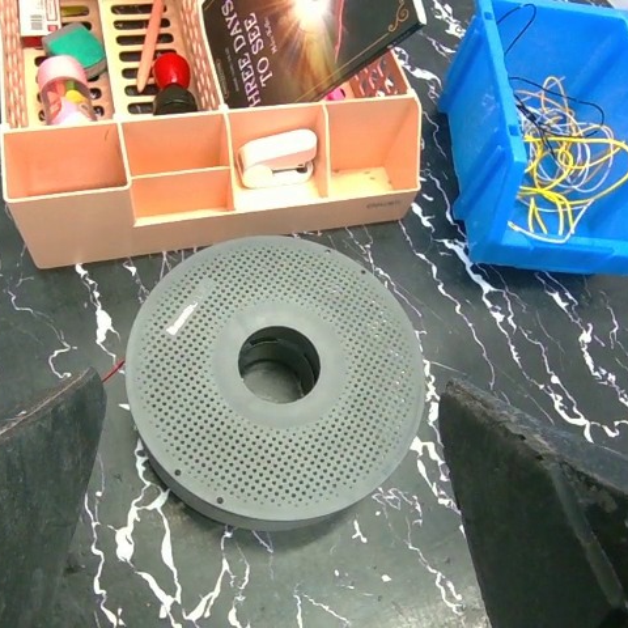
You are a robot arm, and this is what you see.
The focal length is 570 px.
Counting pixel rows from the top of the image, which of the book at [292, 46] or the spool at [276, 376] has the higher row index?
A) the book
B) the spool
B

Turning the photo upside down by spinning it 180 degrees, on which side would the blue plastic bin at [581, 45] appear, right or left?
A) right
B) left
B

